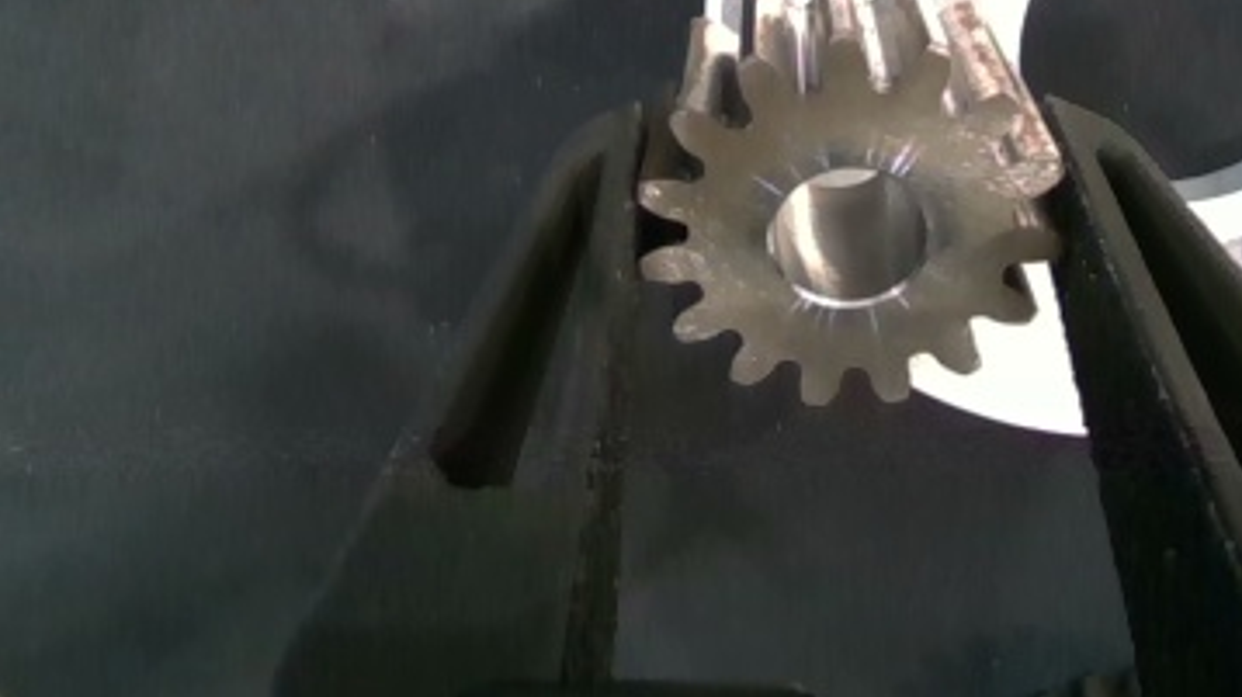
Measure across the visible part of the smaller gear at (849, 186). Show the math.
Physical size: about 3.8 cm
Opposite edges: (672, 125), (1048, 256)
Apparent size = sqrt((1048 - 672)^2 + (256 - 125)^2) = 398 px
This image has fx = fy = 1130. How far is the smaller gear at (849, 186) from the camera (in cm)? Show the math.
Depth = focal length * physical size / apparent size = 1130 * 3.8 / 398 = 10.8 cm
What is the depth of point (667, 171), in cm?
10.9
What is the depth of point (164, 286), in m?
0.182
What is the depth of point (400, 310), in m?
0.184
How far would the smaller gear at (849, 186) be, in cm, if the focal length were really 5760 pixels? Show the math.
Depth = focal length * physical size / apparent size = 5760 * 3.8 / 398 = 55.0 cm
